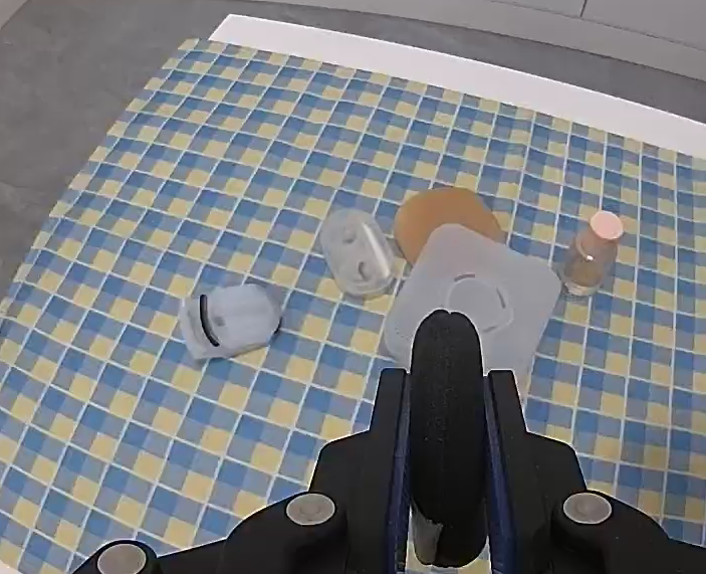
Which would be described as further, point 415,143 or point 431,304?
point 415,143

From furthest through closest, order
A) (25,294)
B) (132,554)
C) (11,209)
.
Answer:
(11,209), (25,294), (132,554)

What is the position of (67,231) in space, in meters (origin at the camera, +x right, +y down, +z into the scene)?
(-0.197, -0.034, 0.390)

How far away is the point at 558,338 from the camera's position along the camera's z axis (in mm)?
351

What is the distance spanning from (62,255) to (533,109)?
1.194 ft

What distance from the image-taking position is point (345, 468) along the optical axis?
0.094 m

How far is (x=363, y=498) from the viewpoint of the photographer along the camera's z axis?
0.284 ft

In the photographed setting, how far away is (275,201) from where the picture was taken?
404 millimetres

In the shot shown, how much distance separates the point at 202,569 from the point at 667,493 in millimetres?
303

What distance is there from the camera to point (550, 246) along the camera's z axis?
38.5cm

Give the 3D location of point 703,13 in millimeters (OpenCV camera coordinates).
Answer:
(711, -559, 1029)

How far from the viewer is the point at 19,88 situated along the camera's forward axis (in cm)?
114.9

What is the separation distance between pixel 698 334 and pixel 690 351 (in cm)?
1.5

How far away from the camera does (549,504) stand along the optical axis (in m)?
0.081

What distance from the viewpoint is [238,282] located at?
0.371 m

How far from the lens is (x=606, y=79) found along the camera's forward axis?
3.818 ft

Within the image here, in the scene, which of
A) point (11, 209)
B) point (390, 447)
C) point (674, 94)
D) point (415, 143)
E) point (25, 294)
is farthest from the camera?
point (674, 94)

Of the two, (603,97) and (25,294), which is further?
(603,97)

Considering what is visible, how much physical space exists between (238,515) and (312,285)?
0.466 ft

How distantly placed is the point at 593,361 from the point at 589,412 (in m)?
0.033

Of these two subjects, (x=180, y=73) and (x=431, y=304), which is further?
(x=180, y=73)

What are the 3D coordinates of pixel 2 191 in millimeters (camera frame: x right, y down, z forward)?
(-660, -160, 1008)

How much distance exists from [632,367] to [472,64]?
280mm
